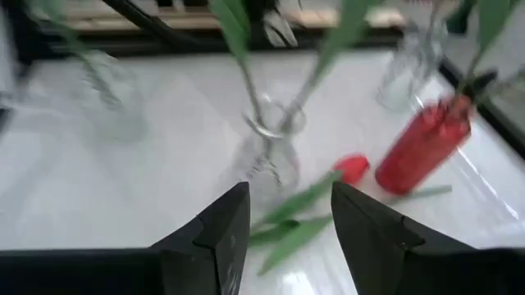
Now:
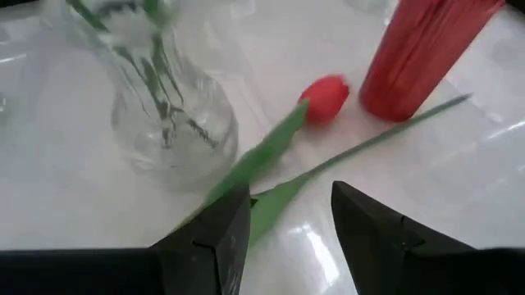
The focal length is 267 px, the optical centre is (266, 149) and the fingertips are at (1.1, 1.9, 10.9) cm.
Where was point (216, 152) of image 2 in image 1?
[279, 187]
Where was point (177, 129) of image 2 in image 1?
[261, 172]
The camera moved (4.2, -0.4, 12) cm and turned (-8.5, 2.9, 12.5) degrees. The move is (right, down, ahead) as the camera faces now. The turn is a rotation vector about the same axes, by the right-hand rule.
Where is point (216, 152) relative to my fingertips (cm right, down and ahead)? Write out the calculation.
Same point in image 1: (279, 187)
Lens distortion: small
With the camera's turn undone = (279, 187) rotated by (8.5, -2.9, -12.5) degrees = (269, 145)
Parallax in x = 269 - 216 = 53 px
Pixels from centre = 269 - 266 = 3 px
Depth = (focal length × move right - pixels from centre × move ahead) / parallax = (267 × 4.2 - 3 × 12) / 53 = (1121.4 - 36) / 53 = 1085.4 / 53 = 20.5 cm
Right of the camera = (x - centre x) × depth / focal length = (216 - 266) × 20.5 / 267 = -3.8 cm
Down from the camera = (y - centre y) × depth / focal length = (152 - 149) × 20.5 / 267 = 0.2 cm
Offset = (right, down, depth) - fingertips = (-3.8, 0.2, 20.5) - (1.1, 1.9, 10.9) = (-4.9, -1.7, 9.6) cm
Between the fingers? no
